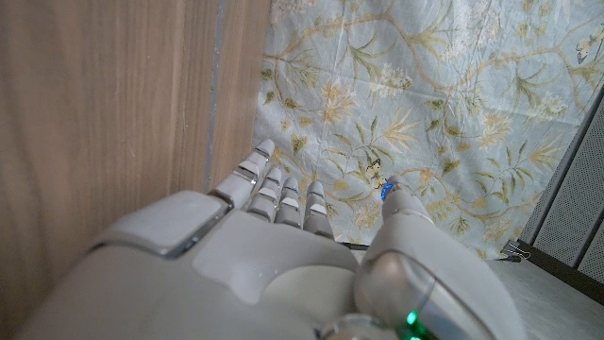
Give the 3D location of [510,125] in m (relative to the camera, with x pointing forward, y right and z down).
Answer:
(0.562, 0.546, -0.129)

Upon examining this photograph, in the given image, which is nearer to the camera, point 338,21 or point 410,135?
point 338,21

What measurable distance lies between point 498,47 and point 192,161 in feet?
2.305

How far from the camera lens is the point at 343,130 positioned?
21.90 inches

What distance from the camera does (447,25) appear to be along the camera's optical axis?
1.572 ft

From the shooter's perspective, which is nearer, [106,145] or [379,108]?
[106,145]

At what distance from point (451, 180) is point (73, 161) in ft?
2.433

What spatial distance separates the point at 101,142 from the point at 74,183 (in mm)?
27

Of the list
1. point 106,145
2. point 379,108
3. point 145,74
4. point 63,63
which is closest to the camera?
point 63,63

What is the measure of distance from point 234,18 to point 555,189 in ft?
5.616

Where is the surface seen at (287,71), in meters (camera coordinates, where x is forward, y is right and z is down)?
(0.511, -0.046, -0.239)

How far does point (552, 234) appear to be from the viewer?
112.2 cm

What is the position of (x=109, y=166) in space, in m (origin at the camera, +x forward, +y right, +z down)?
(0.141, -0.132, -0.007)

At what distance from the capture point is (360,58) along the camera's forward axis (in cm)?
50.5

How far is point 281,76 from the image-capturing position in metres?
0.515

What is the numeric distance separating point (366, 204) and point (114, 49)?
0.593m

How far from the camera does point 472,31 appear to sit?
1.601 feet

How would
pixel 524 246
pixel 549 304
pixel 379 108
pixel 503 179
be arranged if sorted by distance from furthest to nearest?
pixel 524 246, pixel 549 304, pixel 503 179, pixel 379 108

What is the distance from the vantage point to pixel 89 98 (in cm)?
12.0

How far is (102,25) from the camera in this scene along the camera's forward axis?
0.121 meters

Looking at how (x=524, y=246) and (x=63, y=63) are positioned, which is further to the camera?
(x=524, y=246)

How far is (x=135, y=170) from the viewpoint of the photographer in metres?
0.164

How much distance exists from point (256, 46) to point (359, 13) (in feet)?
0.810
